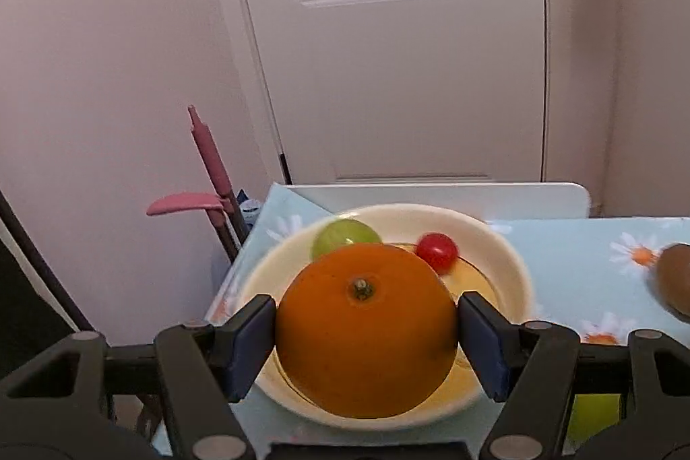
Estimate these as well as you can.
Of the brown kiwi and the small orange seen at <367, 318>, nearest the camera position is the small orange.
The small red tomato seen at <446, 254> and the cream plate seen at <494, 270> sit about 3.7 cm from each other.
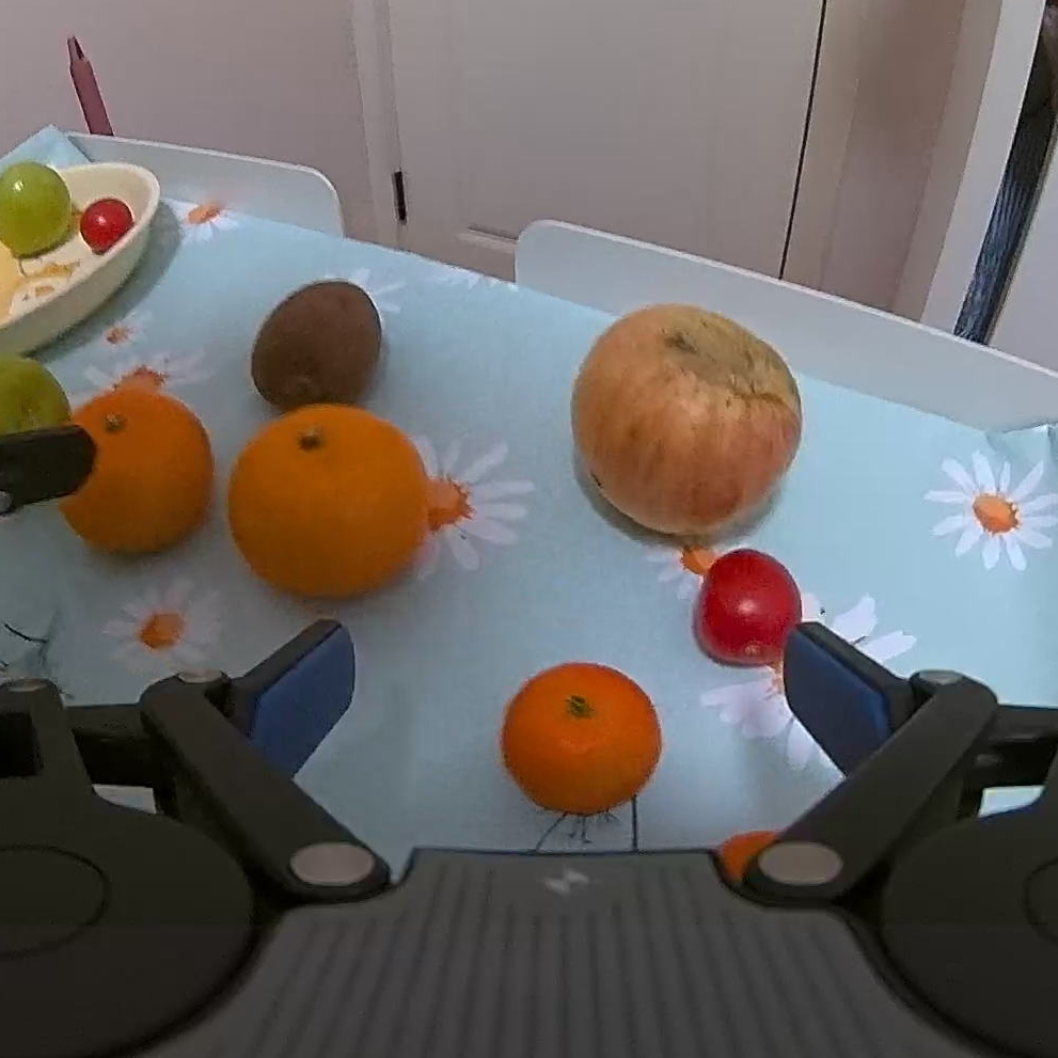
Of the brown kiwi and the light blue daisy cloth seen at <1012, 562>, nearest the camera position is the light blue daisy cloth.
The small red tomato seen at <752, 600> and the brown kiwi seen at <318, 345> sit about 17.5 cm from each other.
